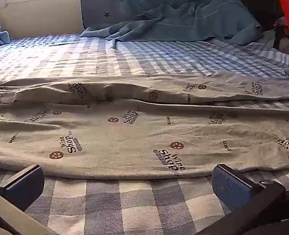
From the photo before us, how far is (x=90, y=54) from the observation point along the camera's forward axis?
0.889 metres

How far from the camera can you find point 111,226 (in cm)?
20.4

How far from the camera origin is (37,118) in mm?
388

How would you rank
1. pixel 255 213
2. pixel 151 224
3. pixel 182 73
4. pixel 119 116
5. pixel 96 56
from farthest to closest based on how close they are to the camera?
1. pixel 96 56
2. pixel 182 73
3. pixel 119 116
4. pixel 151 224
5. pixel 255 213

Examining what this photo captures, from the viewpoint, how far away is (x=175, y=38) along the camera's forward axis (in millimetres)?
1200

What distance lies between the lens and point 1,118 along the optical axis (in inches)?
14.85

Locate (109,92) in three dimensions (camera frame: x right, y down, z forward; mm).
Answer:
(-60, -42, 446)

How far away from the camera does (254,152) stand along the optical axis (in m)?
0.300

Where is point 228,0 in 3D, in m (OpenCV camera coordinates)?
(0.459, -0.618, 1.249)

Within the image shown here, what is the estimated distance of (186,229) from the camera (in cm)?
20.3

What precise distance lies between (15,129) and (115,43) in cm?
77.6

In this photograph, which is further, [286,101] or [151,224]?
[286,101]

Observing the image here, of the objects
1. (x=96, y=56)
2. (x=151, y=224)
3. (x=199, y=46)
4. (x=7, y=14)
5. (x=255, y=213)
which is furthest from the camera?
(x=7, y=14)

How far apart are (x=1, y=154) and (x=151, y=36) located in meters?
1.039

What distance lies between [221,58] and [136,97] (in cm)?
49.3

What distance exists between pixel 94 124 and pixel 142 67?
0.356 meters

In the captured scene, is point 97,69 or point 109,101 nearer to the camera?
point 109,101

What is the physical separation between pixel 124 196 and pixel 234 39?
3.341 feet

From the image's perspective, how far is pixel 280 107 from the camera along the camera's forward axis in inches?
17.35

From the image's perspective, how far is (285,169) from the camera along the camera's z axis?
0.268 metres

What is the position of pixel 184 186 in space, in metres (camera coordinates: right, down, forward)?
(0.040, 0.070, 0.253)

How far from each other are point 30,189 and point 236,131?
0.984 feet

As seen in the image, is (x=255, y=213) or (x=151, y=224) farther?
(x=151, y=224)
